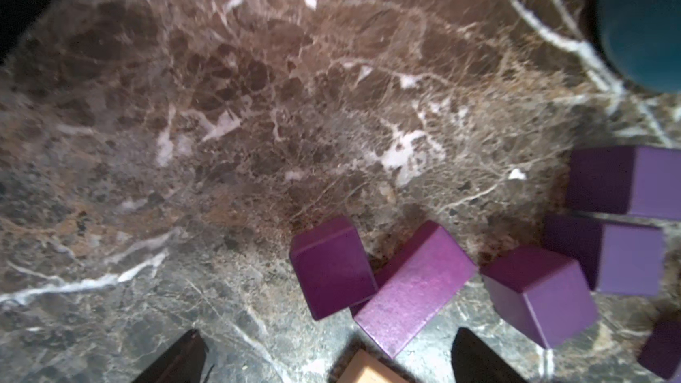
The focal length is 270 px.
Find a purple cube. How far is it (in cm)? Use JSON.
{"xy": [534, 281], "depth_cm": 11.9}
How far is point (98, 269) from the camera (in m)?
0.132
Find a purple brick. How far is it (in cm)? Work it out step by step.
Pixel: (329, 259)
Edges: (298, 280), (365, 252)
Span in the image = √((365 - 298)² + (280 - 252)²) = 73 px
Physical span ≈ 2.9 cm
Distance = focal length · physical span / span in the image = 270 · 2.9 / 73 = 10.7 cm
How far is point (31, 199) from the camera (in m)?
0.129
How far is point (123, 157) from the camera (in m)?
0.131
